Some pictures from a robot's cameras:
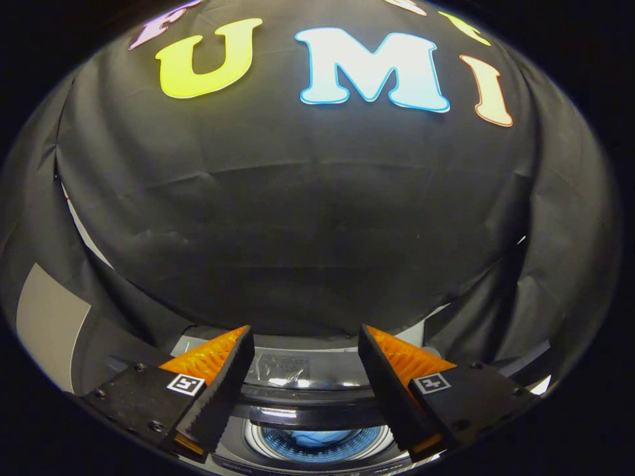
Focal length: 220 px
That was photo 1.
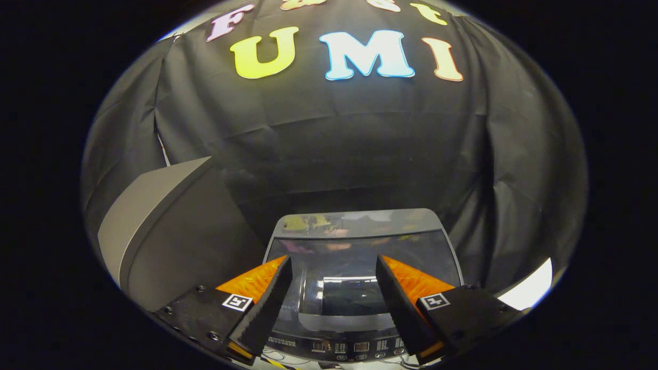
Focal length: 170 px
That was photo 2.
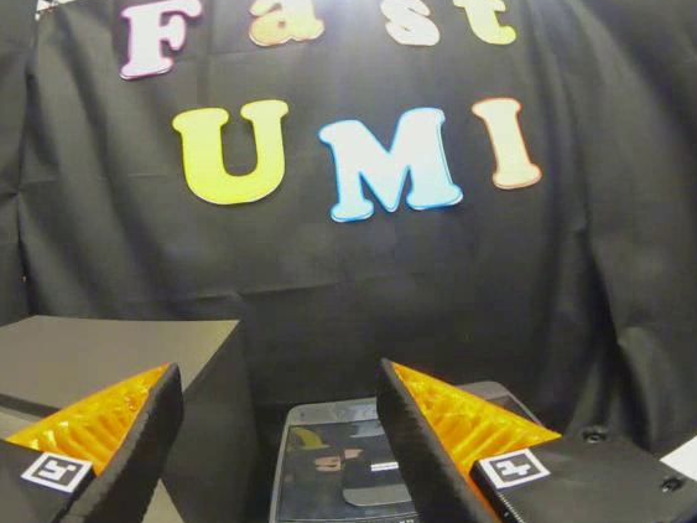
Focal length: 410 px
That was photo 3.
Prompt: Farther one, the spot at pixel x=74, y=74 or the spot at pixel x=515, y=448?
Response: the spot at pixel x=74, y=74

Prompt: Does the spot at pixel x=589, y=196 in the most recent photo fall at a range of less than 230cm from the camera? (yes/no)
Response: yes

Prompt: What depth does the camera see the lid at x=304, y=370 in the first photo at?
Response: 27cm

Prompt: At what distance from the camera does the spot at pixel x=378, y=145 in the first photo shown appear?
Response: 47cm

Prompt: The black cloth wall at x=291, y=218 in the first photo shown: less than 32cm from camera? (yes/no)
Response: no

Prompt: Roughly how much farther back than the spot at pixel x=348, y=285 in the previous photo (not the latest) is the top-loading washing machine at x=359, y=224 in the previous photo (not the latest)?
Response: 10cm

